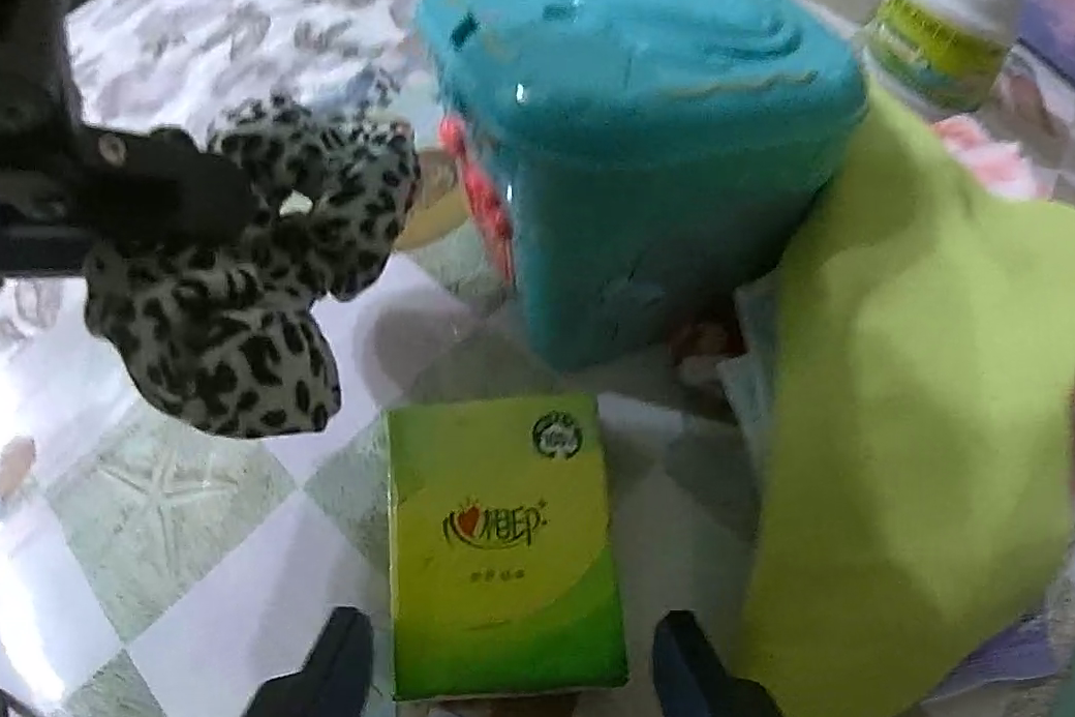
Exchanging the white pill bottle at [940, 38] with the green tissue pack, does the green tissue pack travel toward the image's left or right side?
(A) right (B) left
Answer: (A)
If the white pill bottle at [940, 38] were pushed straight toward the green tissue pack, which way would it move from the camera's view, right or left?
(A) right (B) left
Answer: (B)
